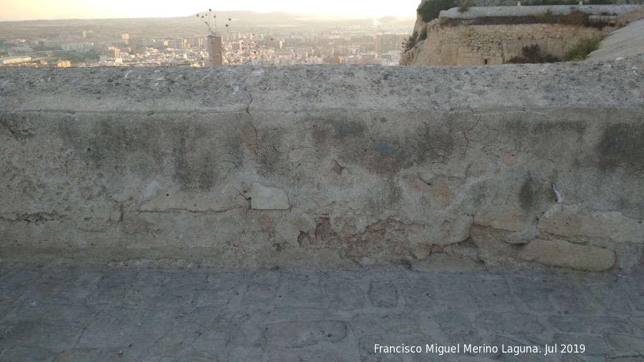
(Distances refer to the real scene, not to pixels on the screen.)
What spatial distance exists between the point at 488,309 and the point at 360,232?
0.71 meters

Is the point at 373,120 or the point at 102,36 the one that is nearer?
the point at 373,120

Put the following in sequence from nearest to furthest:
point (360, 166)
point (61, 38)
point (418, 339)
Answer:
point (418, 339) < point (360, 166) < point (61, 38)

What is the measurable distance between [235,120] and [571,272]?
6.02ft

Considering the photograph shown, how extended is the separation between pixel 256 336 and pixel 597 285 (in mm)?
1644

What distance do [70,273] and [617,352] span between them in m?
2.55

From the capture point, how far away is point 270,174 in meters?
2.45

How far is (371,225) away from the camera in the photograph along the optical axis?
2516 mm

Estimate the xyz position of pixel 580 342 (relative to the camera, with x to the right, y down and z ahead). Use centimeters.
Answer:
(105, 66, 201)

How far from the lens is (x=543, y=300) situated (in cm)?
229

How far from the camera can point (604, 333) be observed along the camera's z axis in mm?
2059

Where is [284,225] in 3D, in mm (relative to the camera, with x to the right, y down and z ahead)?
(-192, 228, 2545)

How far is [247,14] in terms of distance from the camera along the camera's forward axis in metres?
34.1

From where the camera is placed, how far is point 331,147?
2.39 m

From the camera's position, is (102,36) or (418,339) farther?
(102,36)

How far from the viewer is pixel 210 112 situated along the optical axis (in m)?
2.36

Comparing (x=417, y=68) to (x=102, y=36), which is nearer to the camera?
(x=417, y=68)

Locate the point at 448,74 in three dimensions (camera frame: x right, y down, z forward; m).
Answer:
(0.65, -0.55, 2.56)

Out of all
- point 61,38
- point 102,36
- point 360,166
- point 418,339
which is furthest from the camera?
point 102,36

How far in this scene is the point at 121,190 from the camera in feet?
8.20

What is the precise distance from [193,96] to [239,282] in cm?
95

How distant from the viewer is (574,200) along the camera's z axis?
94.3 inches

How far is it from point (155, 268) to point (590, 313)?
2.11 m
